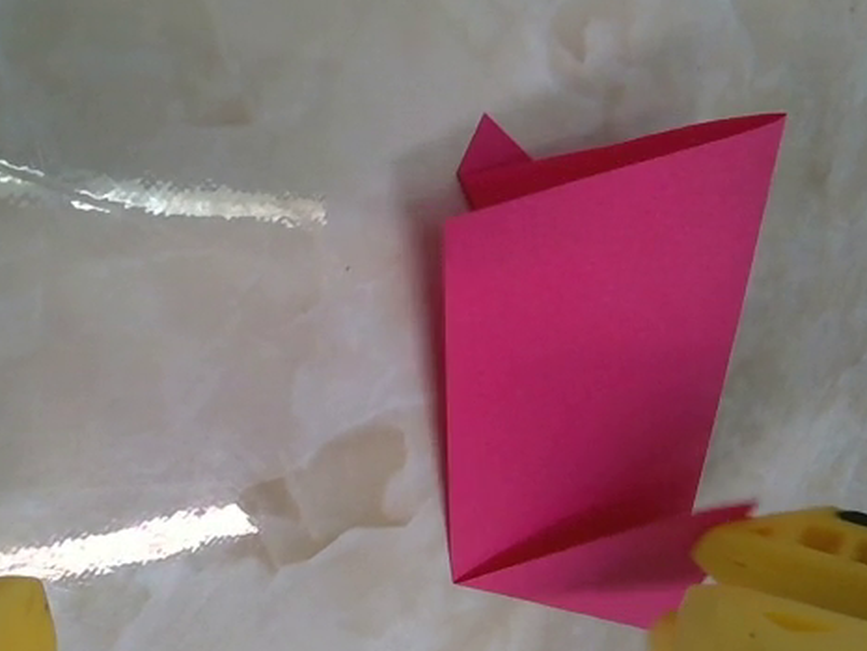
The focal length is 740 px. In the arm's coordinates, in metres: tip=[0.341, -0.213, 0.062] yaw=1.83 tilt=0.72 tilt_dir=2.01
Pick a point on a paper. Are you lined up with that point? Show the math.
Paper: pixel (597, 269)
Where the gripper would land if lowered vertically: (187, 478)
Error right in the image ≈ 0.089 m
Error up in the image ≈ 0.027 m
Image right, in the arm's axes = (cos(yaw), sin(yaw)) = (cos(1.83), sin(1.83)) = (-0.256, 0.967)
Image up, in the arm's axes = (-sin(yaw), cos(yaw)) = (-0.967, -0.256)
Move = error right × image right + error up × image up = 0.089 × (-0.256, 0.967) + 0.027 × (-0.967, -0.256) = (-0.049, 0.079) m
Target = tip + move = (0.341, -0.213) + (-0.049, 0.079) = (0.292, -0.134) m
Length of the move = √((-0.049)² + 0.079²) = 0.093 m
Lined up (within 0.02 m)? 0.093 ≥ 0.02, so no
